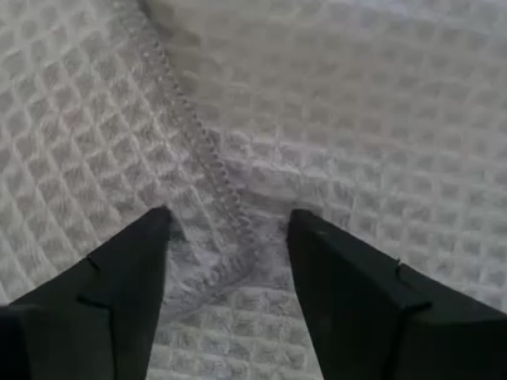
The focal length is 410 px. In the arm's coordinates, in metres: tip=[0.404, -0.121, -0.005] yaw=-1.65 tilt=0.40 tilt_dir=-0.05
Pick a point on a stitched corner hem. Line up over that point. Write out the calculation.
Stitched corner hem: at (226, 258)
Where the gripper would land: (230, 230)
Offset right in the image ≈ -0.001 m
Offset up in the image ≈ -0.007 m
Image right, in the arm's axes = (cos(yaw), sin(yaw)) = (cos(-1.65), sin(-1.65)) = (-0.079, -0.997)
Image up, in the arm's axes = (-sin(yaw), cos(yaw)) = (0.997, -0.079)
Move = offset right * image right + offset up * image up = -0.001 * (-0.079, -0.997) + (-0.007) * (0.997, -0.079) = (-0.007, 0.002) m
New position = tip + move = (0.404, -0.121) + (-0.007, 0.002) = (0.397, -0.119) m
Length of the move = sqrt((-0.007)^2 + 0.002^2) = 0.007 m
Lined up already (within 0.02 m)? 0.007 < 0.02, so yes
